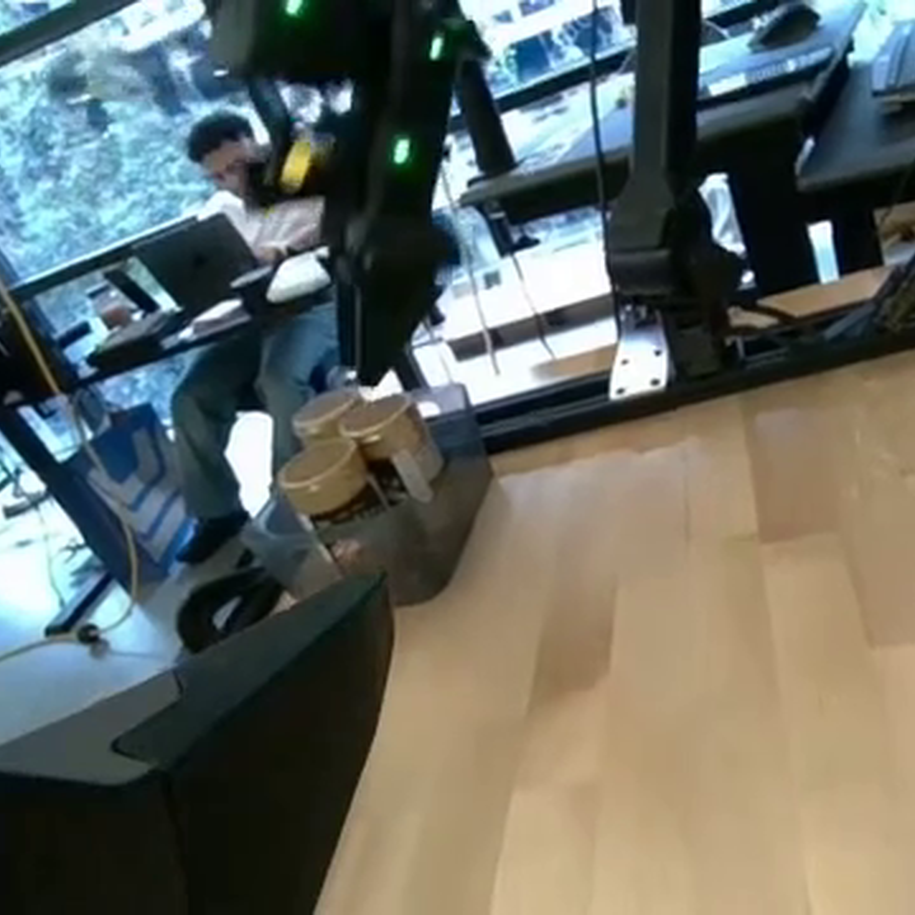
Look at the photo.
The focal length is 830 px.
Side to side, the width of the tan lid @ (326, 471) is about 2.2 inches.
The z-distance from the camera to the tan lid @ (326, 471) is 22.4 inches.
